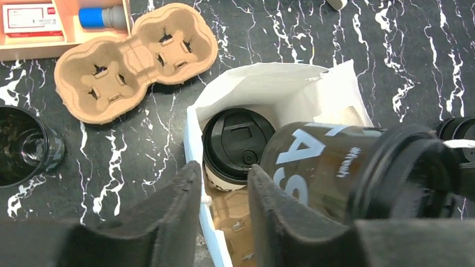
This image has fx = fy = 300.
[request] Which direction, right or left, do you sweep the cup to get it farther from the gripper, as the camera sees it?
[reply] left
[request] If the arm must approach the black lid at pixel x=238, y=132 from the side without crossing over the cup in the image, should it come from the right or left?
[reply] right
